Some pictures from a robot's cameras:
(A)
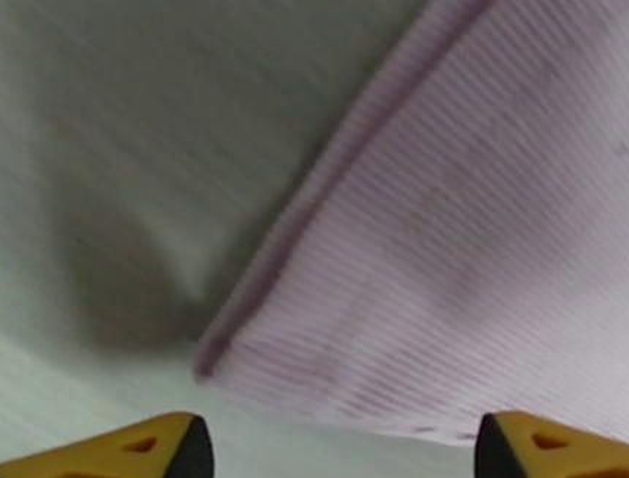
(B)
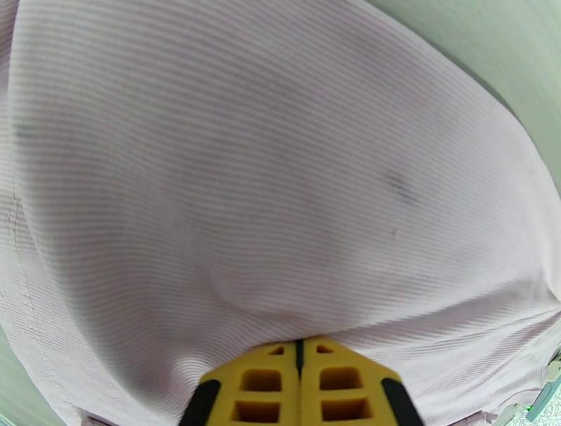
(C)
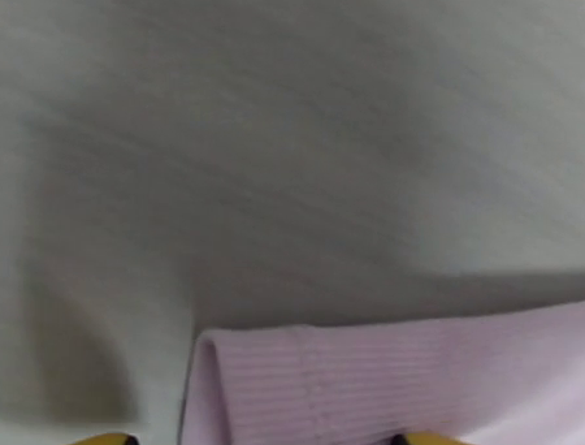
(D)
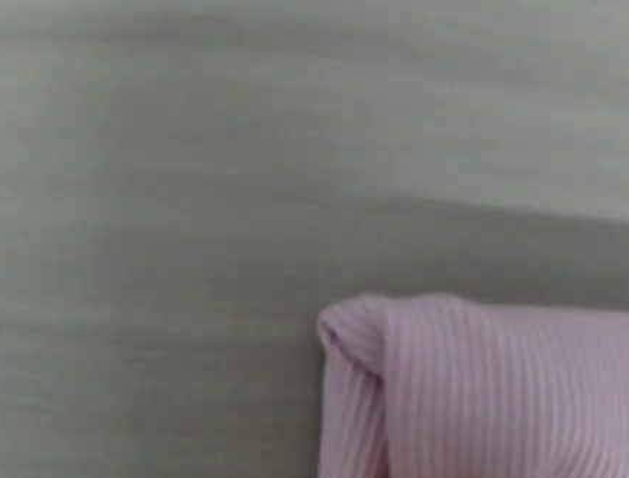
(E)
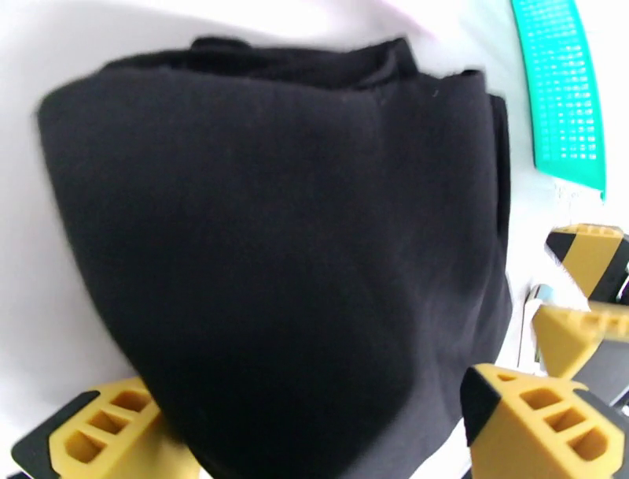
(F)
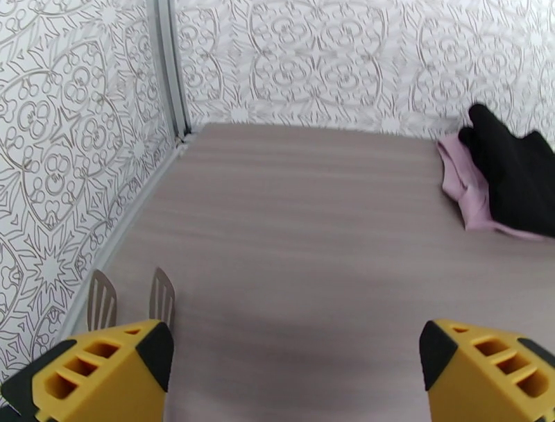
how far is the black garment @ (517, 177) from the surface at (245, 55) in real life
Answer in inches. Roughly 15.5 inches.
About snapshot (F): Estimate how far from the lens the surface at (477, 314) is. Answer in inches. Roughly 7.7 inches.
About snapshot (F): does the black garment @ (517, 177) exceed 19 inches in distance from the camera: Nope.
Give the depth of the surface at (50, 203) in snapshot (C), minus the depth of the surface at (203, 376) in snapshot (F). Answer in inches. -3.5 inches.
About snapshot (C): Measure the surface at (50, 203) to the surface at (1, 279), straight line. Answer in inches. Roughly 0.6 inches.
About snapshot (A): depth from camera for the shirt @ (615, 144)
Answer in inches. Roughly 3.9 inches.
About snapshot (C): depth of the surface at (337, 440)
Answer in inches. Roughly 4.0 inches.
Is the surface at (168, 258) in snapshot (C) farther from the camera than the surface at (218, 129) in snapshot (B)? Yep.
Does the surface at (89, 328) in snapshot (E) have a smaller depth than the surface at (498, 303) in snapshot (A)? Yep.
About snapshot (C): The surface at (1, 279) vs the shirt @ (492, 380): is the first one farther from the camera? Nope.
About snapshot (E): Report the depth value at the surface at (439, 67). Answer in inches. Roughly 7.3 inches.
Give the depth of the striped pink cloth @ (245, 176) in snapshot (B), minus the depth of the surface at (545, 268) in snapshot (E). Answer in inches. -16.3 inches.
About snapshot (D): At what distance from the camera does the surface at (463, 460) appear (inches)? Roughly 3.1 inches.
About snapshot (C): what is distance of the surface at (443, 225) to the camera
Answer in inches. Roughly 3.8 inches.
